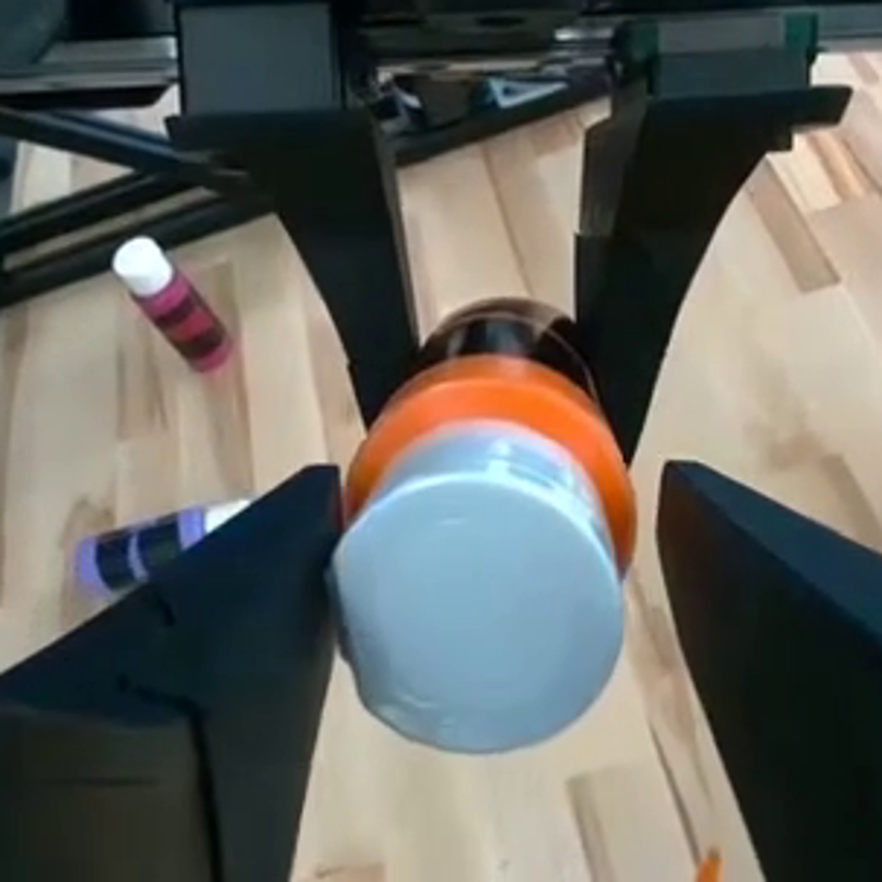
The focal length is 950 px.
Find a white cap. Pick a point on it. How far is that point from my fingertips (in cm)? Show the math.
Where the fingertips would meet: at (524, 509), depth: about 10.9 cm
White cap: at (478, 586), depth: about 8.1 cm
Forward = object depth - fingertip depth = 8.1 - 10.9 = -2.8 cm
Right of the fingertips: about -0.7 cm
Down from the fingertips: about 0.2 cm
Total distance = sqrt(forward^2 + right^2 + down^2) = sqrt((-2.8)^2 + (-0.7)^2 + 0.2^2) = 2.9 cm
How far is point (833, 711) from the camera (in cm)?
6.9
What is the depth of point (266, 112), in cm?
12.9
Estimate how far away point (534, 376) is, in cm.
11.1
